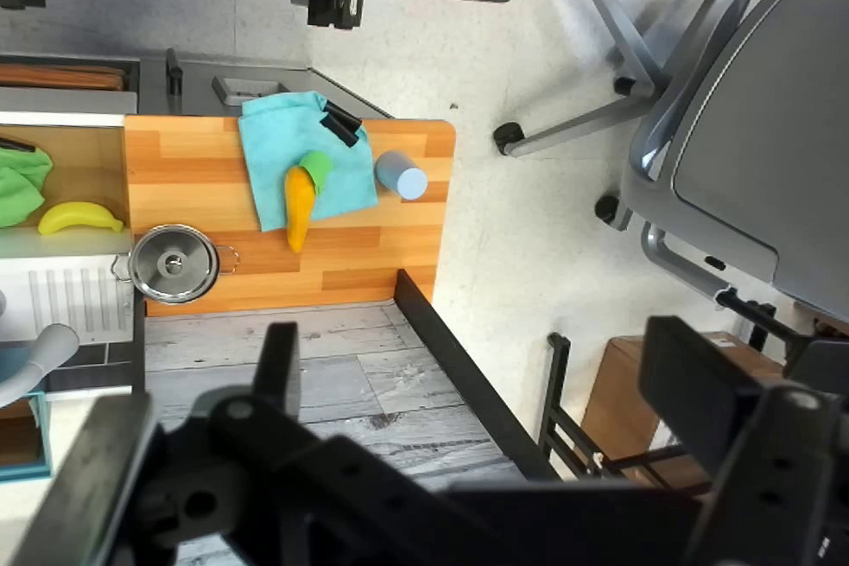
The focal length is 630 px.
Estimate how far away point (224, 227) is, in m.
0.716
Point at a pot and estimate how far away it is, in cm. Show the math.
Position in the image: (172, 262)
Opposite edges: (157, 300), (194, 228)
Apparent span = √((194 − 157)² + (300 − 228)²) = 81 px
True span ≈ 8.9 cm
Depth = focal length × true span / apparent span = 630 × 8.9 / 81 = 69.2 cm
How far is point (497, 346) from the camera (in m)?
1.601
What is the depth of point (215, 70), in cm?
103.8
